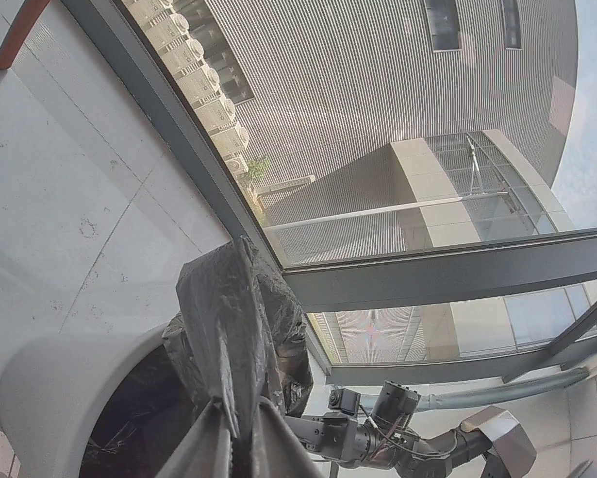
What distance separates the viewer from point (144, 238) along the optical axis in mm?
389

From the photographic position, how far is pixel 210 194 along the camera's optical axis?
0.601 meters

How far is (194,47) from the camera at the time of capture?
0.419 m

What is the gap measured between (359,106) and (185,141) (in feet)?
1.263

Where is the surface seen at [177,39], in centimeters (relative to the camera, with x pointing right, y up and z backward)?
(-21.3, 41.3, -40.0)

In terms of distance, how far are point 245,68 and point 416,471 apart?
0.743 metres

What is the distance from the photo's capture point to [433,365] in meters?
1.787

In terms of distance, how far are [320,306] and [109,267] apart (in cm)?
70.1

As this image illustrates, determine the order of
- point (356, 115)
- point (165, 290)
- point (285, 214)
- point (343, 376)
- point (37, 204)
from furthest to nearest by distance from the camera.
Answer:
point (343, 376), point (285, 214), point (356, 115), point (165, 290), point (37, 204)

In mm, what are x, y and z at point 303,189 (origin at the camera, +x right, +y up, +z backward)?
(16, 138, -712)

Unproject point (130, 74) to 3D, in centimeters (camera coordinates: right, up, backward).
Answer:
(-29.0, 32.4, -36.1)

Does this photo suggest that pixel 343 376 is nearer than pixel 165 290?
No

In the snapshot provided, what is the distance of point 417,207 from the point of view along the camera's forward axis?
756 mm

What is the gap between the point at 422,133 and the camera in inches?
23.06

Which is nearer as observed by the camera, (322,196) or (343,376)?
(322,196)

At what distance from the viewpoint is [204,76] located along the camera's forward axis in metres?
0.467

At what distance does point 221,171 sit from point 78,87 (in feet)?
1.244

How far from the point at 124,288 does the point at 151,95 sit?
372 millimetres

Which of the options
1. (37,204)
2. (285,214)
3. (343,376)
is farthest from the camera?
(343,376)

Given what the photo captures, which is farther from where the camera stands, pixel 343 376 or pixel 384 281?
pixel 343 376

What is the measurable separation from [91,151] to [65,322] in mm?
264

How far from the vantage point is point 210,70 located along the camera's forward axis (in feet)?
1.516

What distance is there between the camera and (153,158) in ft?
1.443
